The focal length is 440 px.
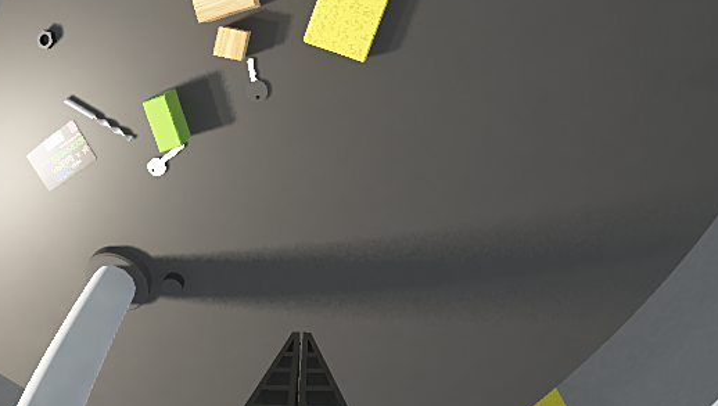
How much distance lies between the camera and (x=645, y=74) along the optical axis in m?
0.464

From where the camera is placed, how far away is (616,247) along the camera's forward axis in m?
0.572

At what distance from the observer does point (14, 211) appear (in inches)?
17.20

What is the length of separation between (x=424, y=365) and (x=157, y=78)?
528 millimetres

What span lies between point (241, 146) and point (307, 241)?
0.447ft

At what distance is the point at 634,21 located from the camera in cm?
43.4

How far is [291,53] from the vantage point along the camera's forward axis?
415 mm

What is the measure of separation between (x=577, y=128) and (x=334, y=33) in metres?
0.312

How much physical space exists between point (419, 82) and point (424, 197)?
5.23 inches

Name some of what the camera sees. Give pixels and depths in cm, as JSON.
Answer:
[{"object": "key", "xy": [255, 85], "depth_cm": 42.0}, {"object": "cap", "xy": [173, 284], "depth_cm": 49.2}, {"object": "block", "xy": [167, 119], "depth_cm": 38.9}, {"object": "sponge", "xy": [349, 6], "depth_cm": 38.0}]

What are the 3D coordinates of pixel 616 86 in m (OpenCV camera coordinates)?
(0.322, -0.147, 0.468)

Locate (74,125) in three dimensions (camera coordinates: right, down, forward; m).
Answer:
(-0.315, -0.091, 0.408)

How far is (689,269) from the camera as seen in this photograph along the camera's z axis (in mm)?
1924

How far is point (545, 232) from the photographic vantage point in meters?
0.542

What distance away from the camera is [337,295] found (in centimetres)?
54.4
